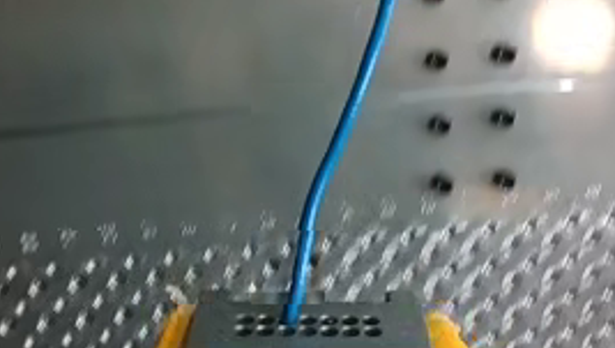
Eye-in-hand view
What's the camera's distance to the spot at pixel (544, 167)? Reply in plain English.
33.8 centimetres.

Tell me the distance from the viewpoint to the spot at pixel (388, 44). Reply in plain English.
I'd estimate 32.4 centimetres.

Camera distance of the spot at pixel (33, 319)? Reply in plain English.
About 35.2 centimetres.

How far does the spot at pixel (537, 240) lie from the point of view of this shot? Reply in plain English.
Its depth is about 34.6 centimetres.

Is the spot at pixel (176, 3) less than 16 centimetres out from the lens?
No

